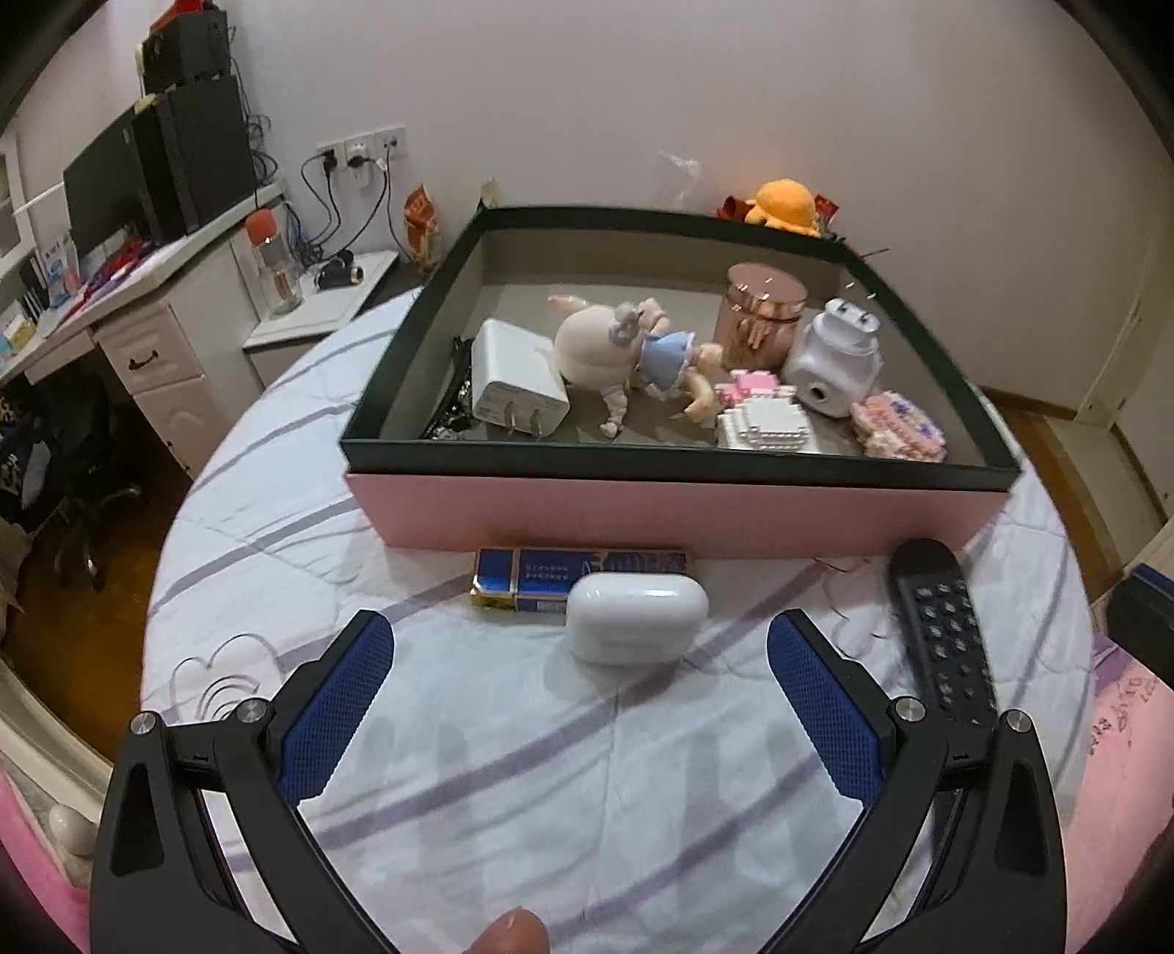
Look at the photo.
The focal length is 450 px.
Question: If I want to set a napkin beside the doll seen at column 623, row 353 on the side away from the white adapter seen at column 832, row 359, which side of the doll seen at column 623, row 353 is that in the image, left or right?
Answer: left

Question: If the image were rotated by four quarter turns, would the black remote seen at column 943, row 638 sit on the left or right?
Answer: right

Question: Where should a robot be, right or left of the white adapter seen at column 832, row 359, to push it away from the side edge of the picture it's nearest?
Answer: right

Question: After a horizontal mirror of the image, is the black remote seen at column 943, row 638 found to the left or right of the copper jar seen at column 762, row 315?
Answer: left

